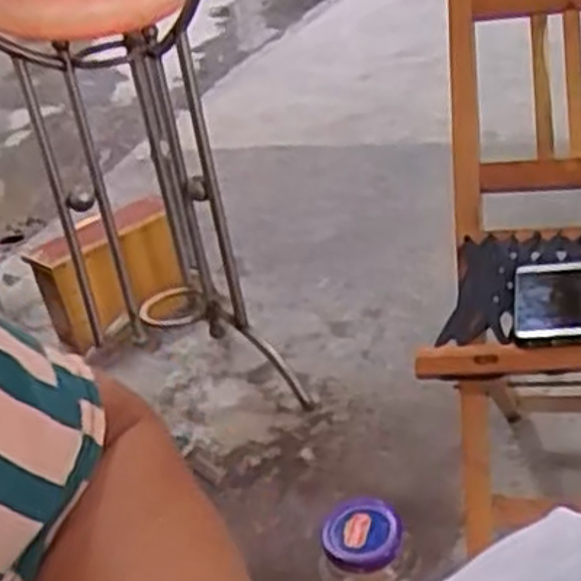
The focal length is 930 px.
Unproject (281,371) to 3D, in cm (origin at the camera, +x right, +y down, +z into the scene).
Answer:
(-1.1, 11.2, 132.5)

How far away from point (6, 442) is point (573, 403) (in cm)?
90.7

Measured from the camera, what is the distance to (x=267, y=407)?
1320mm

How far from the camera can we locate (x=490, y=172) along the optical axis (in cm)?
98.0

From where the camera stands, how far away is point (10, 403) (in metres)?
0.291

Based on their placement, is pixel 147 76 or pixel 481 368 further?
pixel 147 76

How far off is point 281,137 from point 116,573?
1.902 m

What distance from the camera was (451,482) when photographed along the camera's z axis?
111.9 cm

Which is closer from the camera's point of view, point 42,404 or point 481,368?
point 42,404

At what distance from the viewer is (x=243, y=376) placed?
1.379m

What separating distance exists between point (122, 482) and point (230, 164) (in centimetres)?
175.1

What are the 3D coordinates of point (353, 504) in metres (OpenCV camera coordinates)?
(0.060, 0.196, 0.866)

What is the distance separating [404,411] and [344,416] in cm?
8.7

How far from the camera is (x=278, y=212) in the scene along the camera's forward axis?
1.858 metres

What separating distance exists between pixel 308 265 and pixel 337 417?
0.422 meters

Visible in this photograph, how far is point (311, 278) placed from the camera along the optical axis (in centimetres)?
156.2

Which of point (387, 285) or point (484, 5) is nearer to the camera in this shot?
point (484, 5)

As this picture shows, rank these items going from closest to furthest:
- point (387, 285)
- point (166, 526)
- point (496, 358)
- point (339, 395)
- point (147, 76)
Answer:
point (166, 526)
point (496, 358)
point (147, 76)
point (339, 395)
point (387, 285)

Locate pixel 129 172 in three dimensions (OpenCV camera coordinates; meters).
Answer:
(-0.364, -0.273, 2.149)

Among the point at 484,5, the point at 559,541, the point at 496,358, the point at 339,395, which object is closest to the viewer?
the point at 559,541

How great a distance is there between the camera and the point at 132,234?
1.509m

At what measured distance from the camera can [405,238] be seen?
1605 millimetres
